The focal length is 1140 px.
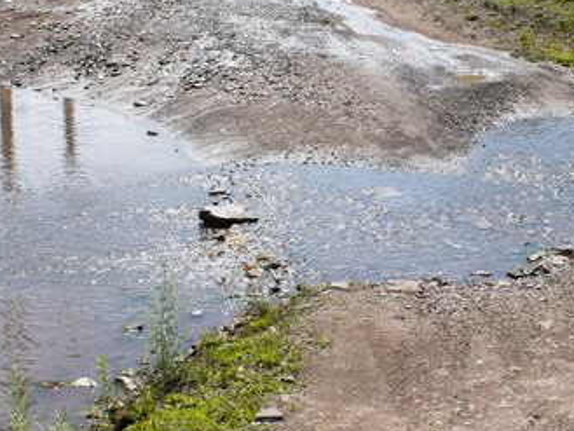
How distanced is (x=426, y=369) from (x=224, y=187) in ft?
11.1

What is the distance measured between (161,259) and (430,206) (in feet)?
7.00

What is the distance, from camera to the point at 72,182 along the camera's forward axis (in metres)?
9.20

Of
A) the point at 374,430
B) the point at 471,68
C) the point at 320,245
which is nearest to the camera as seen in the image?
the point at 374,430

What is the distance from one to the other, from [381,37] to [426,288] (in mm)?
6576

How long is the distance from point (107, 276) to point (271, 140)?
9.57ft

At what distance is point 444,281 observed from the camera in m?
7.15

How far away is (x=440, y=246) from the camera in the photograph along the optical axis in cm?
776

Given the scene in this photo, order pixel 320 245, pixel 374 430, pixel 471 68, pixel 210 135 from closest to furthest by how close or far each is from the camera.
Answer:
pixel 374 430 → pixel 320 245 → pixel 210 135 → pixel 471 68

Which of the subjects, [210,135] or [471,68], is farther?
[471,68]

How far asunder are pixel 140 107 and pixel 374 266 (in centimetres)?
435

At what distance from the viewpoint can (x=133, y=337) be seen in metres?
6.56

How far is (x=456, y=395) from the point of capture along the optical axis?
5.69 m

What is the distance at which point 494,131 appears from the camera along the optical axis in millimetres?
10236

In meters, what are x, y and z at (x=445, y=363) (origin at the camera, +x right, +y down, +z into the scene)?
(0.84, 0.78, 6.02)

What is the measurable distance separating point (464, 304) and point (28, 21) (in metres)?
8.68

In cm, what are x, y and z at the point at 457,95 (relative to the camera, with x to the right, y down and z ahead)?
(167, -118, 1107)

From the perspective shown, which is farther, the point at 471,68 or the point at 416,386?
the point at 471,68

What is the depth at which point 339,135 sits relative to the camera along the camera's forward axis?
1001 centimetres

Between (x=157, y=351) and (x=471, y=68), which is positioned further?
(x=471, y=68)

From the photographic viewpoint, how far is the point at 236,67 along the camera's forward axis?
38.7ft

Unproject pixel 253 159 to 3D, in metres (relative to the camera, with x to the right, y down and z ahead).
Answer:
(-0.28, -0.47, 9.53)

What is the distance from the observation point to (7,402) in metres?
5.30
